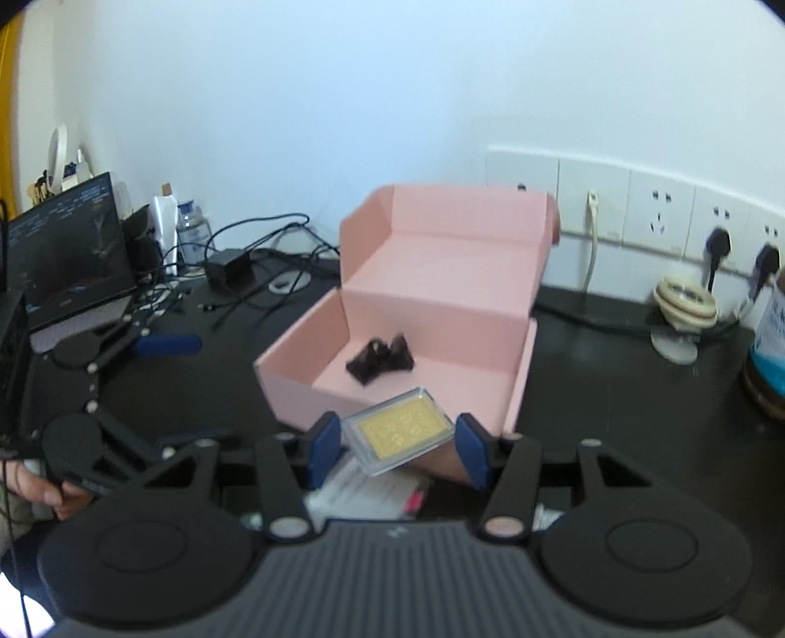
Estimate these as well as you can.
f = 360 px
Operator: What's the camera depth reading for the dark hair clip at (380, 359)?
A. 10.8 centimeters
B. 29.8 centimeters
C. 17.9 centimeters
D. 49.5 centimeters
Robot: B.
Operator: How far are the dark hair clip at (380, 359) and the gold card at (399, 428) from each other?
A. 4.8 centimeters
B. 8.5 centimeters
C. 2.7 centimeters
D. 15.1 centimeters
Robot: D.
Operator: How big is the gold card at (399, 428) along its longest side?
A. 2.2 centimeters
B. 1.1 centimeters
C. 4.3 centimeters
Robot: C.
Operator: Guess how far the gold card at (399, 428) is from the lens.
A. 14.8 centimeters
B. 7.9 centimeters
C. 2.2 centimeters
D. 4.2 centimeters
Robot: A.
